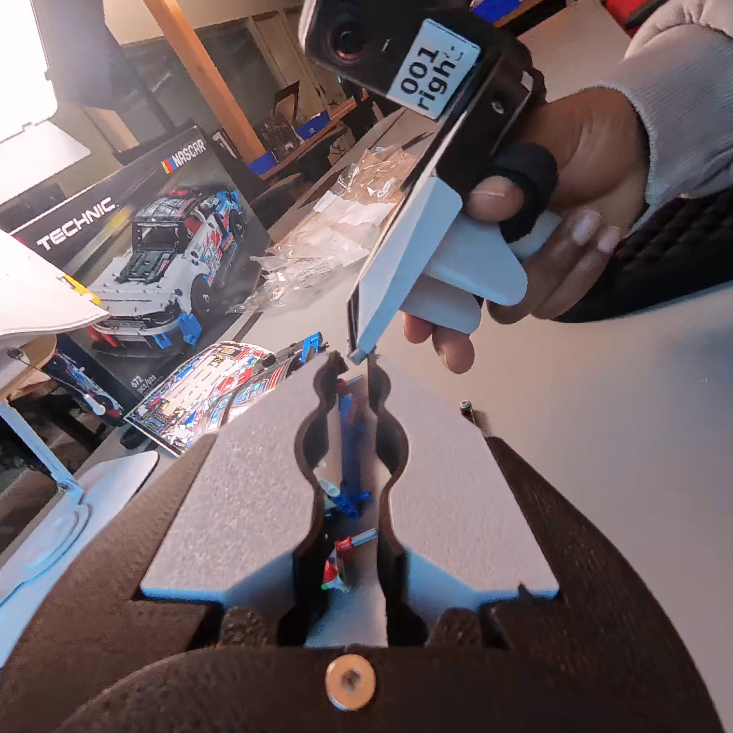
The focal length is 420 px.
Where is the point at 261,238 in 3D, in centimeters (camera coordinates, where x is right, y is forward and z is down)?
(-19.4, 77.3, -22.7)

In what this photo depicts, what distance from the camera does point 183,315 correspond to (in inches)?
25.34

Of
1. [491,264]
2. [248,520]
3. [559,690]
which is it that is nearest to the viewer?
[559,690]

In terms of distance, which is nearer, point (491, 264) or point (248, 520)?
point (248, 520)

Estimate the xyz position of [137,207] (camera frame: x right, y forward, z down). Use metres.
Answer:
(-0.332, 0.610, -0.226)

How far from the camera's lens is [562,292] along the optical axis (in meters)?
0.212

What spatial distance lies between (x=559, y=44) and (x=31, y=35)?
962 millimetres

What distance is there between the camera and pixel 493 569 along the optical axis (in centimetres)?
6.6

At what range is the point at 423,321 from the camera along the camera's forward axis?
0.200 meters

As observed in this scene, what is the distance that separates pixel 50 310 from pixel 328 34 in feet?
1.374

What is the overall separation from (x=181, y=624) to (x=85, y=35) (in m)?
0.725

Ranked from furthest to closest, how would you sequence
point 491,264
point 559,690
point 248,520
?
point 491,264 → point 248,520 → point 559,690

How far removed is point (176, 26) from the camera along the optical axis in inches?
143.16

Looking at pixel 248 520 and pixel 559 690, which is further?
pixel 248 520

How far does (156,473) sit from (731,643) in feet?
1.480

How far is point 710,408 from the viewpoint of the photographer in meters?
0.199

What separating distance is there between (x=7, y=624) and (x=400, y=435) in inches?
17.94

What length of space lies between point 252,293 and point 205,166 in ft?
0.692

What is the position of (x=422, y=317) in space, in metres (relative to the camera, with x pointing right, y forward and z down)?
(0.025, 0.191, -0.021)

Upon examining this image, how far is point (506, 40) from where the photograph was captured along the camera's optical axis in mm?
213

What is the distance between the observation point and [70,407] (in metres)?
2.105

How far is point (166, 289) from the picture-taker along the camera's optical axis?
2.060 feet
